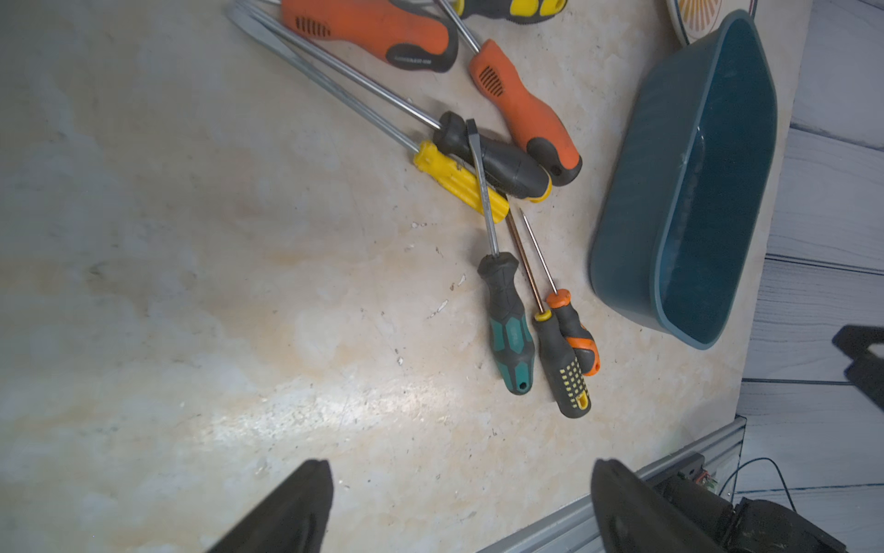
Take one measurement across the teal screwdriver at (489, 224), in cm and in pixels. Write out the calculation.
Real size: about 17.2 cm
Endpoints: (470, 119), (521, 394)
Size in the image = sqrt((521 - 470)^2 + (394 - 119)^2) = 280 px
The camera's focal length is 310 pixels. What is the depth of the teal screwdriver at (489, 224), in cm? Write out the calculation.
Depth = focal length * real size / size in the image = 310 * 17.2 / 280 = 19.0 cm
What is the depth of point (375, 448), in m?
0.192
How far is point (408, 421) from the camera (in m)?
0.202
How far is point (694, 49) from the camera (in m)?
0.238
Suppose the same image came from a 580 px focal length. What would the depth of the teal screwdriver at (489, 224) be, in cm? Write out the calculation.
Depth = focal length * real size / size in the image = 580 * 17.2 / 280 = 35.6 cm
